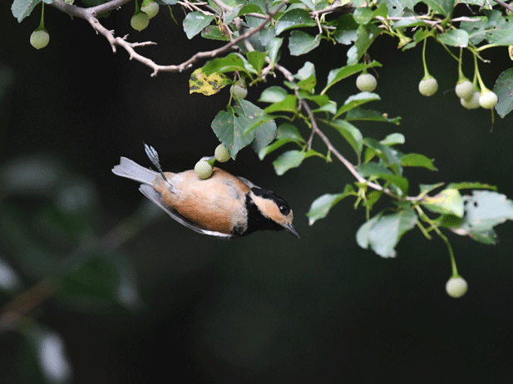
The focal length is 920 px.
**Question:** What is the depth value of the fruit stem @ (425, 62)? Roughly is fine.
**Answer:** The camera is 57 cm from the fruit stem @ (425, 62).

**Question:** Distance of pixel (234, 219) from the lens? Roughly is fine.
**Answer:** It's 68 cm away.

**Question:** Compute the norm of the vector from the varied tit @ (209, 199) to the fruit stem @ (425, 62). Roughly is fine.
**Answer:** 19 cm

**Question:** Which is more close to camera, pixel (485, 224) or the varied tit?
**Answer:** That's pixel (485, 224).

